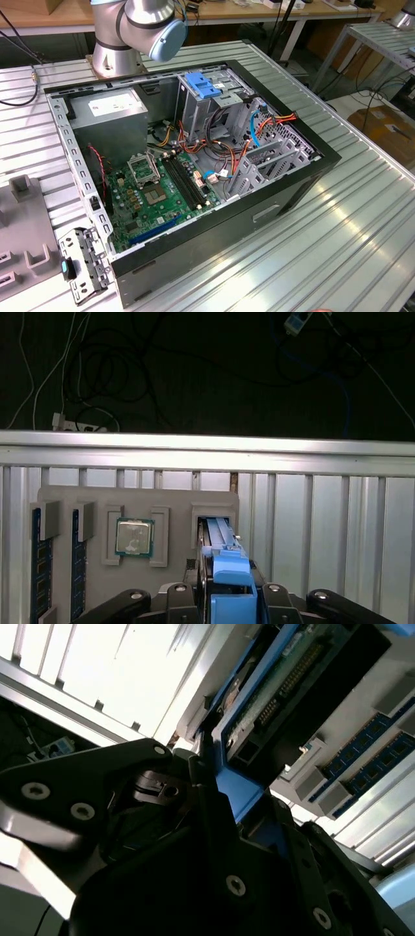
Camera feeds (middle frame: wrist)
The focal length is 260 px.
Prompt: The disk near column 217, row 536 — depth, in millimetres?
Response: The z-distance from the camera to the disk near column 217, row 536 is 174 millimetres.

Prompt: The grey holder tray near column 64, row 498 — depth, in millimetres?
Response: The z-distance from the camera to the grey holder tray near column 64, row 498 is 258 millimetres.

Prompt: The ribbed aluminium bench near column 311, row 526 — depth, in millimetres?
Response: The z-distance from the camera to the ribbed aluminium bench near column 311, row 526 is 272 millimetres.

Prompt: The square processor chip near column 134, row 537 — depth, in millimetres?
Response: The z-distance from the camera to the square processor chip near column 134, row 537 is 248 millimetres.

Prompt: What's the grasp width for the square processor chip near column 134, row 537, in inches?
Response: For the square processor chip near column 134, row 537, the width is 1.4 inches.

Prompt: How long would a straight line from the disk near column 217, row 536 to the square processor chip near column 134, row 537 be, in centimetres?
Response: The distance from the disk near column 217, row 536 to the square processor chip near column 134, row 537 is 10.9 centimetres.

